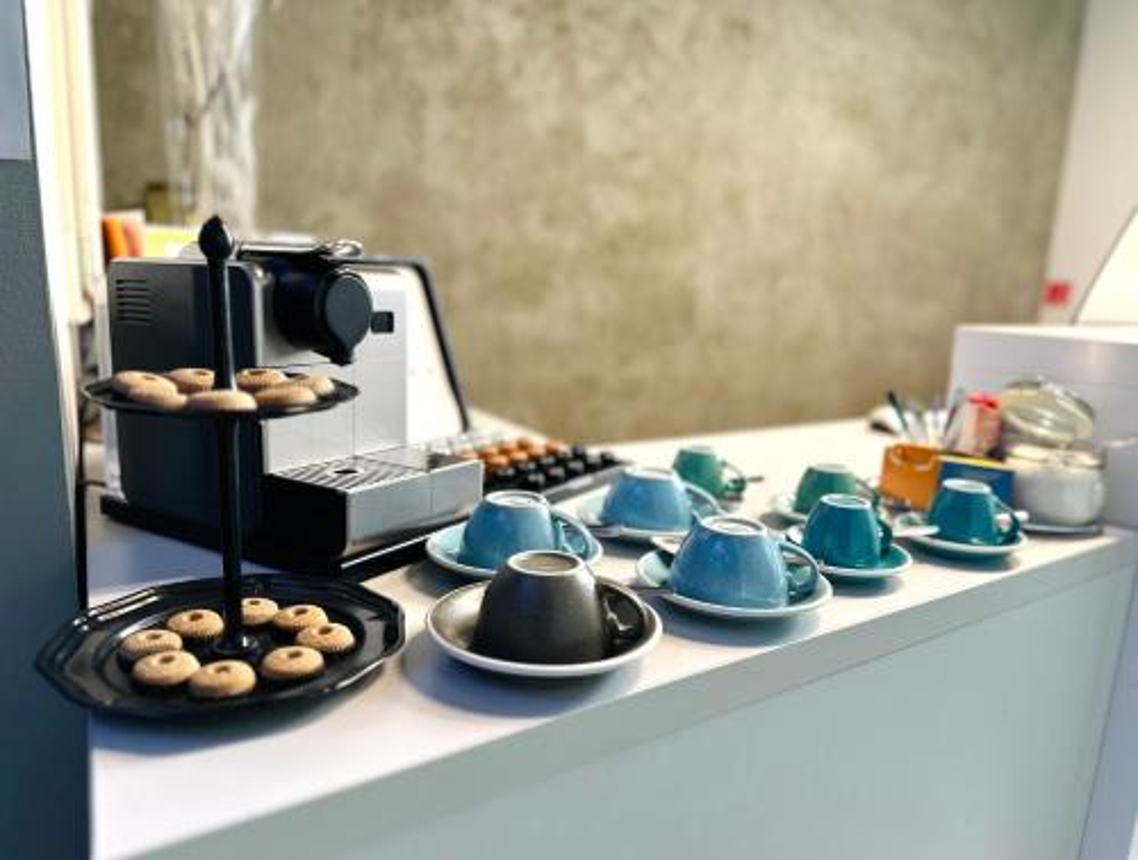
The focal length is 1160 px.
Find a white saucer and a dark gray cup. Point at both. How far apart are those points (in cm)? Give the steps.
White saucer: pixel (465, 615), depth: about 78.9 cm
Dark gray cup: pixel (549, 613), depth: about 72.6 cm
Gap in the image plane: about 6.0 cm
Depth gap = 78.9 - 72.6 = 6.3 cm
Distance = sqrt(gap in the image plane^2 + depth gap^2) = sqrt(6.0^2 + 6.3^2) = 8.7 cm
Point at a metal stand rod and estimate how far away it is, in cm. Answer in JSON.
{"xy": [226, 440], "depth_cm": 69.1}
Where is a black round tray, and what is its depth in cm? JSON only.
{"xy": [151, 606], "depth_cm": 77.5}
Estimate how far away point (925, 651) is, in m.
0.911
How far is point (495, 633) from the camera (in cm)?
73.4
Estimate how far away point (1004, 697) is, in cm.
100.9
